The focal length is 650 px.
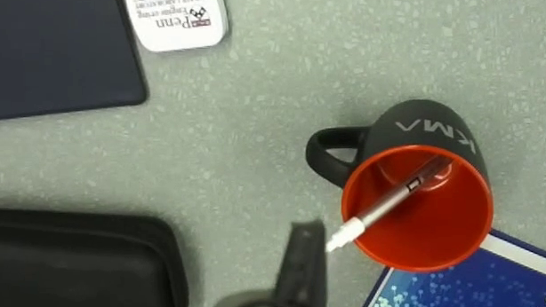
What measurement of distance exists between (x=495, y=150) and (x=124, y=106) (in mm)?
264

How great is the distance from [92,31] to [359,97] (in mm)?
182

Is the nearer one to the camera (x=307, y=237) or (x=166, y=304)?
(x=307, y=237)

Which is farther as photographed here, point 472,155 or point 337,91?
point 337,91

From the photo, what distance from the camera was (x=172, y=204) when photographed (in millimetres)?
520

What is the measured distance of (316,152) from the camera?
39.6cm

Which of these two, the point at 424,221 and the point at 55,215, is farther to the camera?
the point at 55,215

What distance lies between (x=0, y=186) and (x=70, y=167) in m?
0.065

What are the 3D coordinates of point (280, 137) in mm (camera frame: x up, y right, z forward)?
(12, 6, 470)

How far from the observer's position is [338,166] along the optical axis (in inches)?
15.19

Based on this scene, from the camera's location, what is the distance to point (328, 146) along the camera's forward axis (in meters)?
0.420

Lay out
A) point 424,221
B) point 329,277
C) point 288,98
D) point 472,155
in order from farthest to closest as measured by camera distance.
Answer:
point 329,277
point 288,98
point 424,221
point 472,155

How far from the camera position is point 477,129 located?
1.417 feet

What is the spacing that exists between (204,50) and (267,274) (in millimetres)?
191

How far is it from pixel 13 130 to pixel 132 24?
14.5cm

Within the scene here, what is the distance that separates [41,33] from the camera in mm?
461

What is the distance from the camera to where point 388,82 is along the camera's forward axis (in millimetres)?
432

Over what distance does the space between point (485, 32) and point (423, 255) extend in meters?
0.146

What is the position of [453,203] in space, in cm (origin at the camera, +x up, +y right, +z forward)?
(-3.2, 11.6, 40.9)

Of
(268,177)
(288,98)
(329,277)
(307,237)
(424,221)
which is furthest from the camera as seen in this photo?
(329,277)

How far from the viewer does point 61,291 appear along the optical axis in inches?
20.01

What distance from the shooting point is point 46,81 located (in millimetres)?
477

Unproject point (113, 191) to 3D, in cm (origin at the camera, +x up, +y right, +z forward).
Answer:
(-2.9, -12.0, 52.5)
